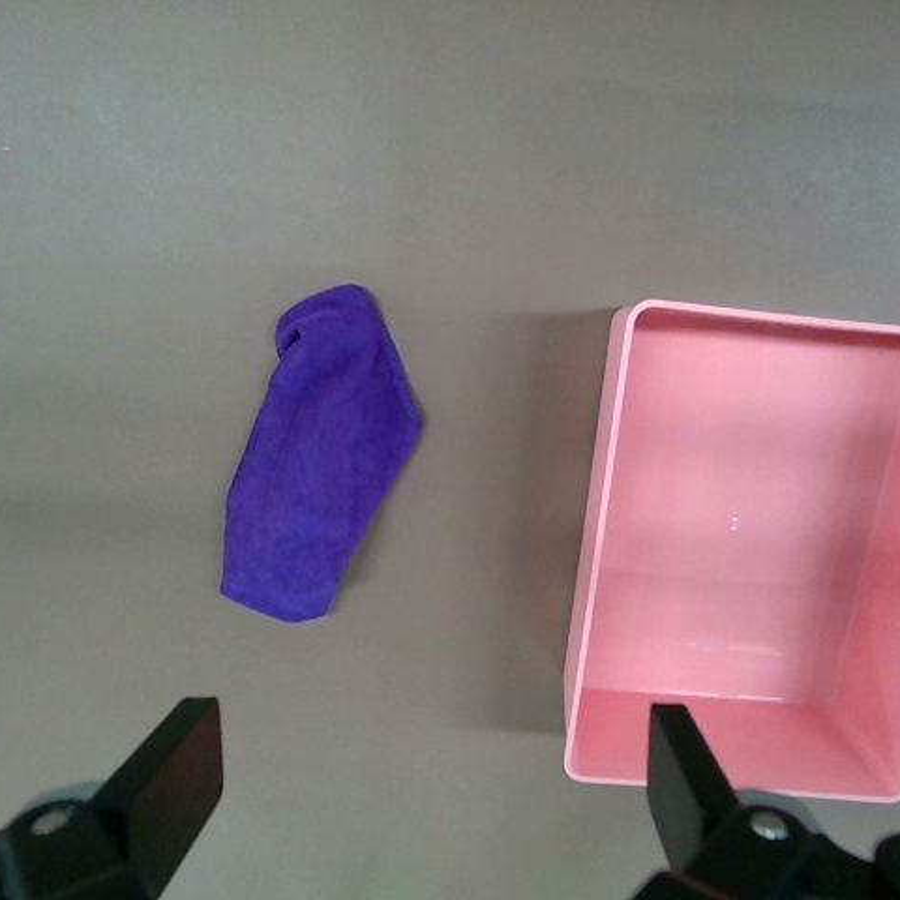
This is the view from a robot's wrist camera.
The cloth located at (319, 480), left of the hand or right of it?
left
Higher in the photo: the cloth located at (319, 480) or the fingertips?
the cloth located at (319, 480)
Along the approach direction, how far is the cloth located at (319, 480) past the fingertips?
0.353 m
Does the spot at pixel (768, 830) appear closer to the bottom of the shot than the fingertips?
yes
